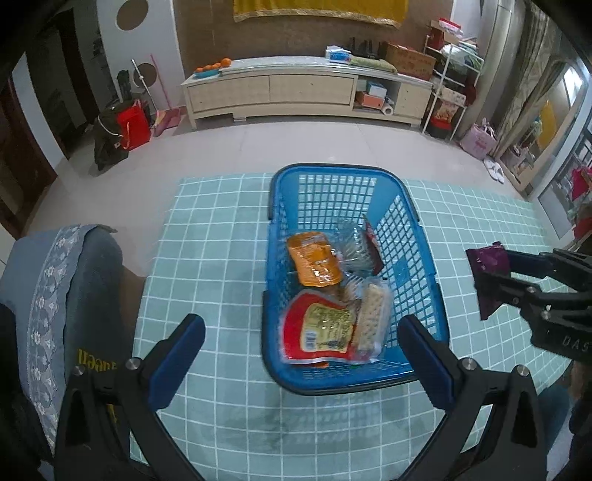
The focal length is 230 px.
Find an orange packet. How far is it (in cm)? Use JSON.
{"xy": [317, 266], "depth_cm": 30.5}
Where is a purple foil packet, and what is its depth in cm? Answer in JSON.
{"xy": [492, 259], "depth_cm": 12.2}
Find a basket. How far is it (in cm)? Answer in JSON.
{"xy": [309, 196], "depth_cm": 32.1}
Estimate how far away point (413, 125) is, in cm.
141.7
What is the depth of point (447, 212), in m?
0.418
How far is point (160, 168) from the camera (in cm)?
113.2
